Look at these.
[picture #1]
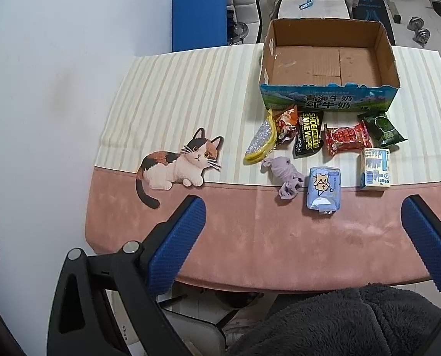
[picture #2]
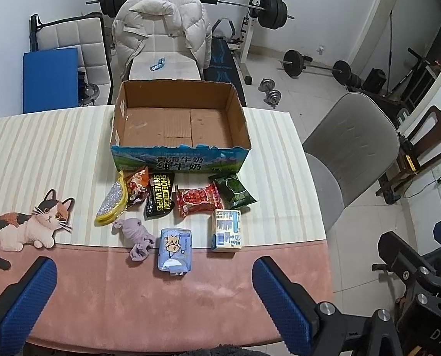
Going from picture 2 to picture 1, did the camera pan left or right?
left
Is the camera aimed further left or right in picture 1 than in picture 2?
left
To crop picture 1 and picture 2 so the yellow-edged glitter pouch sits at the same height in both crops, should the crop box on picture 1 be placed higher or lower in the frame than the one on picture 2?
higher
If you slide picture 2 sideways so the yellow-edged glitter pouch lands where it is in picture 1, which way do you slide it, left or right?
right
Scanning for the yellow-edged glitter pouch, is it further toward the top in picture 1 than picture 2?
yes
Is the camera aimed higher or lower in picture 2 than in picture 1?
higher
